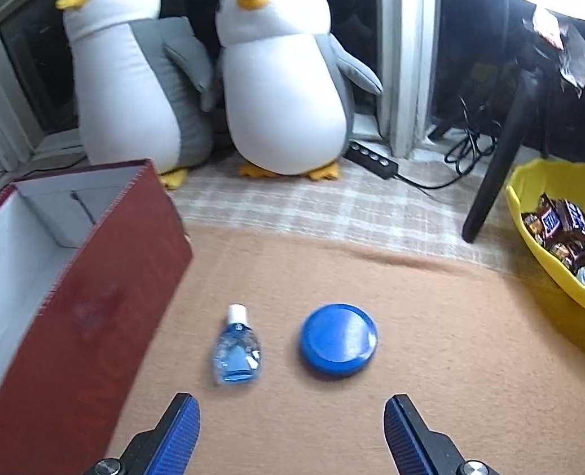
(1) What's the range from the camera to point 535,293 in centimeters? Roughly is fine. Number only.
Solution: 24
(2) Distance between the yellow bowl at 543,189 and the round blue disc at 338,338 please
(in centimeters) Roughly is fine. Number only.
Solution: 27
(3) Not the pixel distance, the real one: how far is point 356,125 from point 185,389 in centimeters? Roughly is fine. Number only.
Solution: 34
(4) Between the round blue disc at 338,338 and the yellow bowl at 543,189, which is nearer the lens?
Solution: round blue disc
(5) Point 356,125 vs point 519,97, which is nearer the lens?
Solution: point 519,97
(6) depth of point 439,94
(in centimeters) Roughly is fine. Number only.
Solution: 35
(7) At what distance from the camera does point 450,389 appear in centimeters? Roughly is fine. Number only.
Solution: 19
